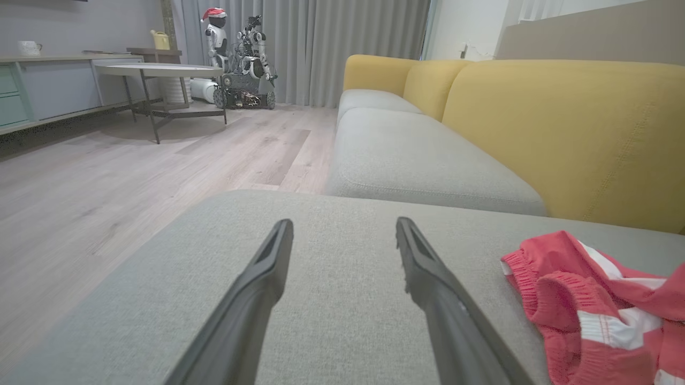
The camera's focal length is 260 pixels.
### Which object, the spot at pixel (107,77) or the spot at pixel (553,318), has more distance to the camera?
the spot at pixel (107,77)

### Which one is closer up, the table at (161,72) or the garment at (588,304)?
the garment

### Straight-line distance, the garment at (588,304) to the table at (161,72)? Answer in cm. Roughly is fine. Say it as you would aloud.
two hundred eleven centimetres

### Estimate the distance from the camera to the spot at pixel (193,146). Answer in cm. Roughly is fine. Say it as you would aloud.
one hundred seventy-two centimetres

